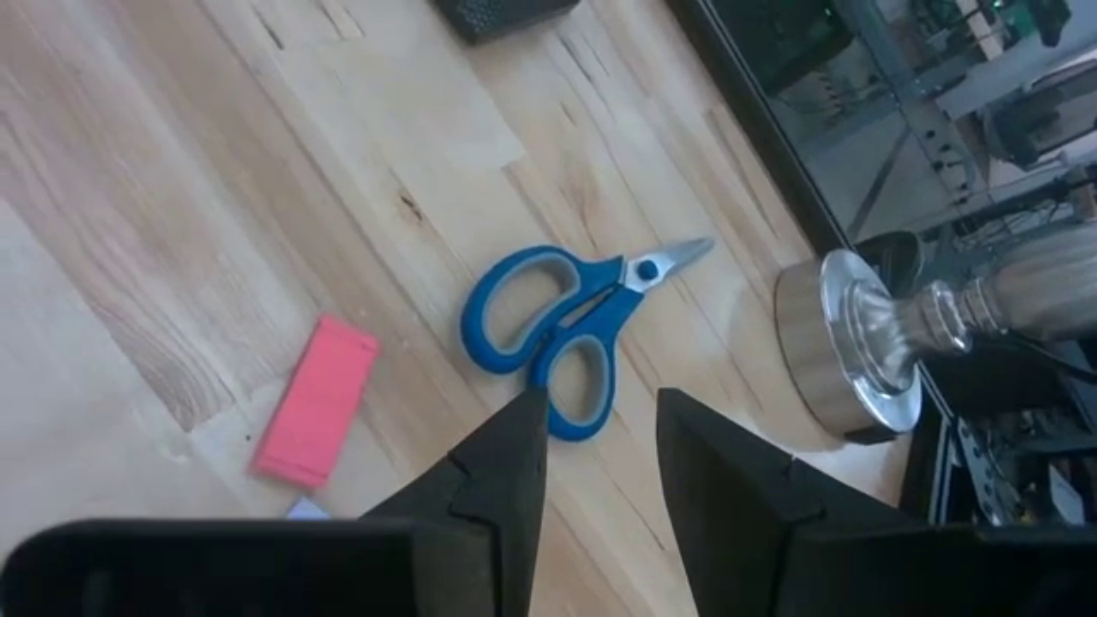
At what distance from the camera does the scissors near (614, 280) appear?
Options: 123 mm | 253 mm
253 mm
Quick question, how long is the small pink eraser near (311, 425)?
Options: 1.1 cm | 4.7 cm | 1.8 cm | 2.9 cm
4.7 cm
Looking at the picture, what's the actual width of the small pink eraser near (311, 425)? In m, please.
0.020 m
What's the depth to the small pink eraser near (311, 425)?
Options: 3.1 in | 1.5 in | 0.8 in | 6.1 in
6.1 in
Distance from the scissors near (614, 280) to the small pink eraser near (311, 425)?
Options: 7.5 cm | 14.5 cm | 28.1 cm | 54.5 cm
14.5 cm
